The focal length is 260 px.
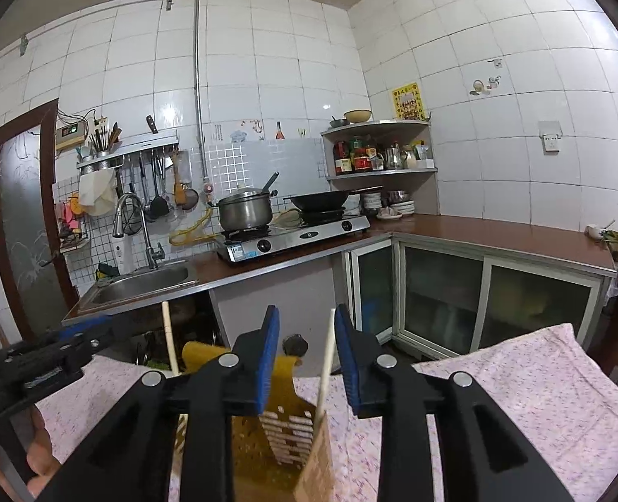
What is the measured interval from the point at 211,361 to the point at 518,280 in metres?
1.067

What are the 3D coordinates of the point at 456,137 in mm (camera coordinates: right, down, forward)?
(931, -713, 1299)

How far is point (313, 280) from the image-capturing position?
115.8cm

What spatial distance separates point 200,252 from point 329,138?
1.142 metres

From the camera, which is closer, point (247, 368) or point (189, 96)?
point (247, 368)

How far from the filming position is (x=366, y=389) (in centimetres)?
6.8

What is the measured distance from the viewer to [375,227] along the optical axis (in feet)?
4.660

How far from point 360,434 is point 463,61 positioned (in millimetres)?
1829

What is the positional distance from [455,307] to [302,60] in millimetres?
1861

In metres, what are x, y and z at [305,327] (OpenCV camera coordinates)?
(-0.018, 0.362, 1.179)

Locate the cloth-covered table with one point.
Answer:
(511, 384)

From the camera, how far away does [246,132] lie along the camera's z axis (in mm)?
1394

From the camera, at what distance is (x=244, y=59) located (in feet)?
4.211

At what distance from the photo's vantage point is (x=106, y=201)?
0.949 m

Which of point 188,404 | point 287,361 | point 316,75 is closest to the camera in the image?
point 188,404

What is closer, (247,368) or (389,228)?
(247,368)

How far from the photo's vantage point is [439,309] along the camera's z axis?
1.156m

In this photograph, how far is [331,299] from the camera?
1235 mm
